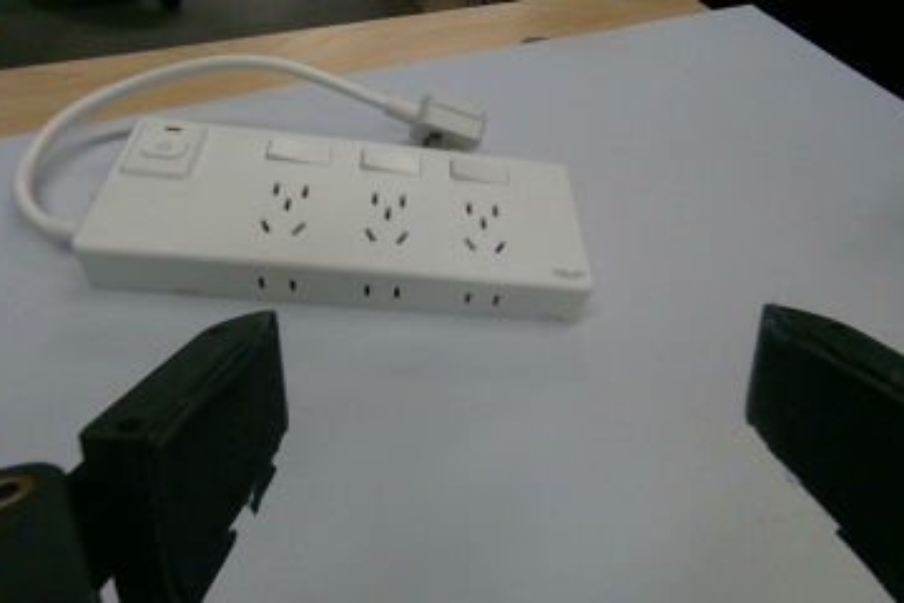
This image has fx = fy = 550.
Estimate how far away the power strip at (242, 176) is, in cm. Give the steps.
Real size ≈ 25.6 cm
Opposite edges: (20, 160), (573, 201)
Apparent size = √((573 − 20)² + (201 − 160)²) = 555 px
Depth = focal length × real size ÷ apparent size = 550 × 25.6 ÷ 555 = 25.4 cm
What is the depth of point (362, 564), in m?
0.181
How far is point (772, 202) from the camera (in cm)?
34.7
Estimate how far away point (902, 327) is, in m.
0.296
